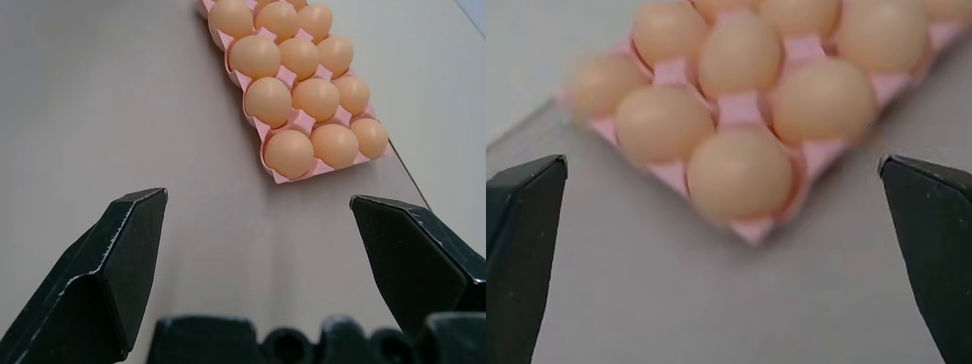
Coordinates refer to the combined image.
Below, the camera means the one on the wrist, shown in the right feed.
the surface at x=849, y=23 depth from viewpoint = 22.6 centimetres
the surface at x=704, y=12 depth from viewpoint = 27.1 centimetres
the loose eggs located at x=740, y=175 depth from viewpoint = 19.3 centimetres
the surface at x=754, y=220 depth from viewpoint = 19.4 centimetres
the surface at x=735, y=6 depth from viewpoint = 26.5 centimetres
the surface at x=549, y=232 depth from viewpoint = 9.1 centimetres
